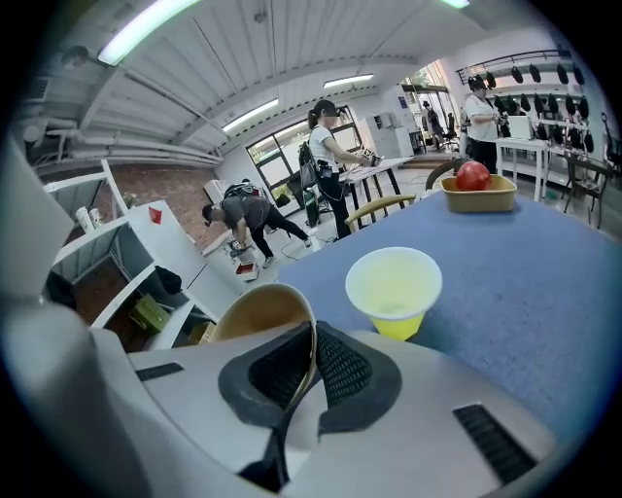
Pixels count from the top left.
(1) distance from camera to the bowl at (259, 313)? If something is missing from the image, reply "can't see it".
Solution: About 0.14 meters.
